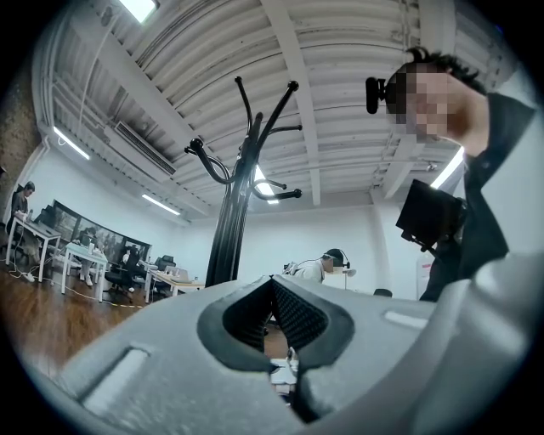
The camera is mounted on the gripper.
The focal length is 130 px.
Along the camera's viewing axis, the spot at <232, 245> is 0.22 m out.
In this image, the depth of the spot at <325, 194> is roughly 2.96 m.
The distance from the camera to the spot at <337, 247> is 2.48 m.
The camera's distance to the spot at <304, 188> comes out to 2.87 m.
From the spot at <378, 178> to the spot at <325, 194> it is 1.26 m.
